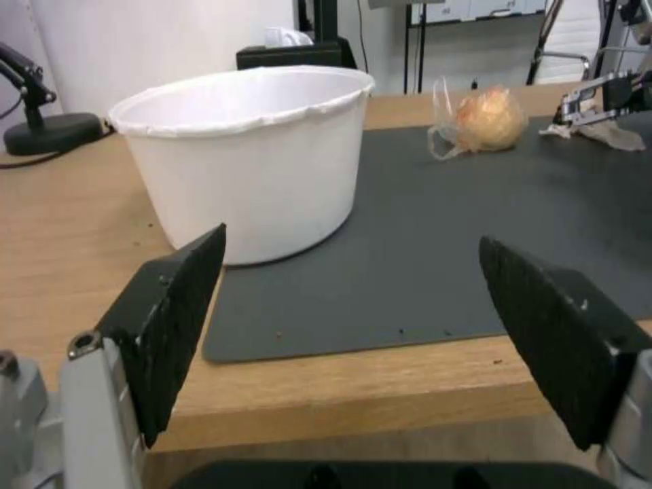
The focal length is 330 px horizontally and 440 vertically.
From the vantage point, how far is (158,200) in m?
0.25

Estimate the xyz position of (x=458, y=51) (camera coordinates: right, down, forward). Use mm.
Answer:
(1166, -1283, 2897)

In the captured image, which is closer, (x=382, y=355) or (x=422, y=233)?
(x=382, y=355)

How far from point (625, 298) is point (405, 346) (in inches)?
6.13

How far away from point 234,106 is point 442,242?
0.875 ft

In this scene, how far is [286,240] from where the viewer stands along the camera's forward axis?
0.26m

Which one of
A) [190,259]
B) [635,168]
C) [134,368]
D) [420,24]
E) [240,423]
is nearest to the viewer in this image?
[134,368]

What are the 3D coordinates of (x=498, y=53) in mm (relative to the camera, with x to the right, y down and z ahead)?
(1530, -1279, 2925)

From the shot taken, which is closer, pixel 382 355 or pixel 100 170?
pixel 382 355

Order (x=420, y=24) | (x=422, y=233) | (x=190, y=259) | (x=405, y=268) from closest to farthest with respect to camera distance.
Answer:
(x=190, y=259) < (x=405, y=268) < (x=422, y=233) < (x=420, y=24)

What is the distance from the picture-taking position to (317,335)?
20.8 centimetres

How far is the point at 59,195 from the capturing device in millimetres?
411

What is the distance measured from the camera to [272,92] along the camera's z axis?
0.40 meters

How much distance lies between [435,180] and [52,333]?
0.36 meters

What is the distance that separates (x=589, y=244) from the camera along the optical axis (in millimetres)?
268

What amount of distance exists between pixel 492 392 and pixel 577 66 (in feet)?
8.19

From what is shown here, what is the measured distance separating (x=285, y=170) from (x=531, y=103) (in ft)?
1.98

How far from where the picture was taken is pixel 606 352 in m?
0.07

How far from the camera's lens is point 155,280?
3.44 inches

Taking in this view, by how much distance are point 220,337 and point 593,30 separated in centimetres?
302.7

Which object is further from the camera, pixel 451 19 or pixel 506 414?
pixel 451 19

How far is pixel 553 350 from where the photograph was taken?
8.8cm

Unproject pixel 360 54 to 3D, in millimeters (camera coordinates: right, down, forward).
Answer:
(297, -1234, 2845)
